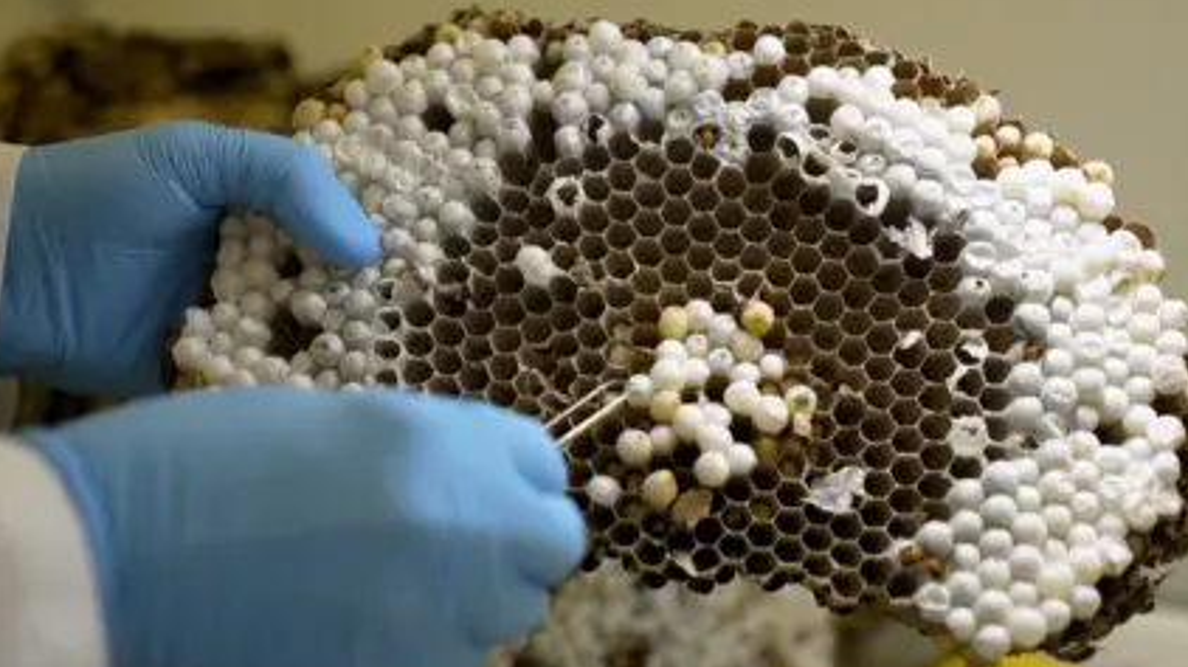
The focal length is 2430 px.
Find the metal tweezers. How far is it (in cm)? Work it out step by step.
Position in the image: (586, 420)
Edge pixels: (555, 440), (623, 395)
Apparent span = √((623 − 555)² + (440 − 395)²) = 82 px
Real span ≈ 2.1 cm
Depth = focal length × real span ÷ apparent span = 2430 × 2.1 ÷ 82 = 62.2 cm
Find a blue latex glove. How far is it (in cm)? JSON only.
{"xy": [144, 243], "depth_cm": 68.3}
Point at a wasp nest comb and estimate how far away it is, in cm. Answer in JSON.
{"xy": [758, 316], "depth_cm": 62.5}
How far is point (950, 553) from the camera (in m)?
0.613
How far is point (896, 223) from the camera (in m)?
0.636
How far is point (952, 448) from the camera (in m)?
0.621
